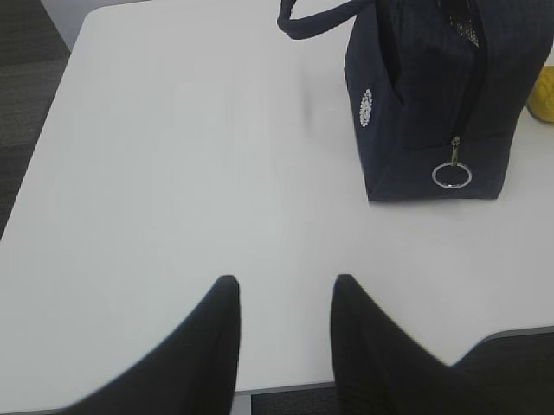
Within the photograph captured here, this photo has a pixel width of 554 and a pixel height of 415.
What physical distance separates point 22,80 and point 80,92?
148.7 centimetres

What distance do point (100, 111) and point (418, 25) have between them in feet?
1.142

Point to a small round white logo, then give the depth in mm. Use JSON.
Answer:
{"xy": [364, 108], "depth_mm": 363}

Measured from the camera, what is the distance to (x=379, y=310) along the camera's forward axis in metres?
0.096

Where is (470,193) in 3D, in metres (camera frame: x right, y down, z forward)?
(0.156, -0.002, 0.351)

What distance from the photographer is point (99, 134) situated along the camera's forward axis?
17.51 inches

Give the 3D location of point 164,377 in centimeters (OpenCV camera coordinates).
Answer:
(-1.9, 3.0, 7.1)

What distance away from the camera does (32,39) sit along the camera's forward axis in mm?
1878

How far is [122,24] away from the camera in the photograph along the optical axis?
22.61 inches

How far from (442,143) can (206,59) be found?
0.324 meters

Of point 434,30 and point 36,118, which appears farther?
point 36,118

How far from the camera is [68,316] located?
324 mm

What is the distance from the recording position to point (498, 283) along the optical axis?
0.322 metres

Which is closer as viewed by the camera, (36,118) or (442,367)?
(442,367)

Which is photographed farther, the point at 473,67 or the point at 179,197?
the point at 179,197

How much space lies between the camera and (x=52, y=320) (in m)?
0.322

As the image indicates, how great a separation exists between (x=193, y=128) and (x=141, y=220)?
118 millimetres

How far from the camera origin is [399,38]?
27.3 cm
